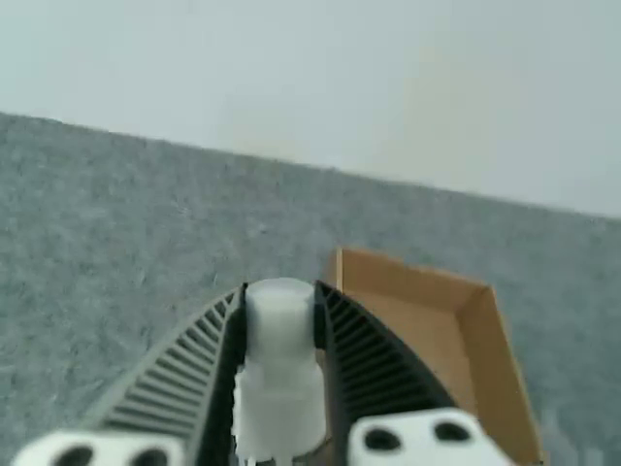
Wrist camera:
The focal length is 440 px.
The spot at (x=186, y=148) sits 539 millimetres from the camera.
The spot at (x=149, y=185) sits 476 millimetres from the camera.
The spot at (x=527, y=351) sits 474 millimetres from the camera.
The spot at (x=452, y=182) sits 672 millimetres from the camera.
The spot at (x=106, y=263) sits 392 millimetres from the camera.
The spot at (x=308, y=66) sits 533 millimetres from the camera.
